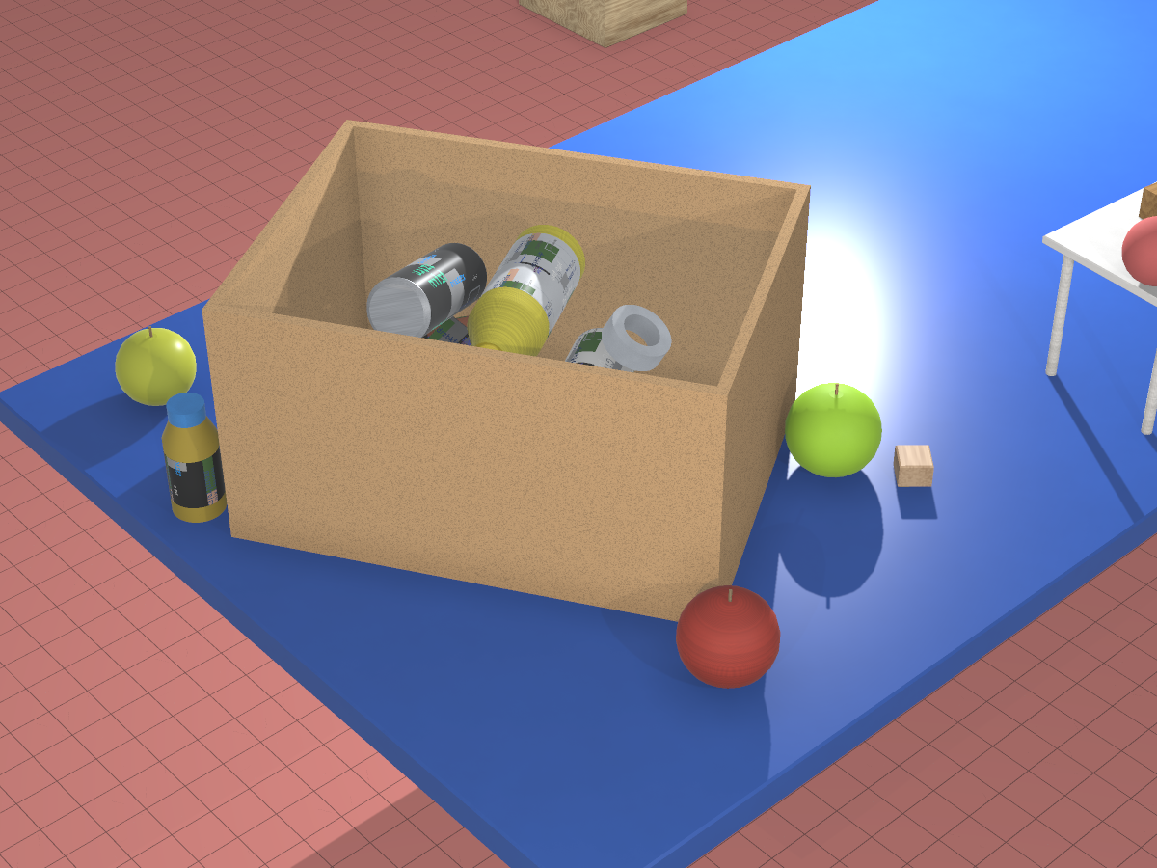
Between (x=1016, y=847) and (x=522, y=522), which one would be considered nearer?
(x=522, y=522)

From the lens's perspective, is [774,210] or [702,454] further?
[774,210]

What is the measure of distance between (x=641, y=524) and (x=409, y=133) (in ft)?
1.395

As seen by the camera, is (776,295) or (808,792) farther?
(808,792)

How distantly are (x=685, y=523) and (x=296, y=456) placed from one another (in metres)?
0.308

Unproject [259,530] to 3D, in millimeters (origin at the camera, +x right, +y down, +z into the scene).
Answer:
(-254, 77, 1729)

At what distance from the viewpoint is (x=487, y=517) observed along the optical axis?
1652 millimetres

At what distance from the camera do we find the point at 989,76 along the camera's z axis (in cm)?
236.2

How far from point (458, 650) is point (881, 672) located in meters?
0.318

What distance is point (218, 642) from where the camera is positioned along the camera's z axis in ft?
9.238

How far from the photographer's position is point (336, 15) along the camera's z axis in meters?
4.258

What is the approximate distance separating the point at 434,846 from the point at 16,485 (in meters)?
0.927

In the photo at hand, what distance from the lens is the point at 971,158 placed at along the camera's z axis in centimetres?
222.0

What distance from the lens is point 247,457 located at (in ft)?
5.530

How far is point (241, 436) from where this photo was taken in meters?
1.674

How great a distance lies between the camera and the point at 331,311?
6.078 feet

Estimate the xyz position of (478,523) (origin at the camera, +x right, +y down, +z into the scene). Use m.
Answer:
(-0.076, 0.068, 1.658)
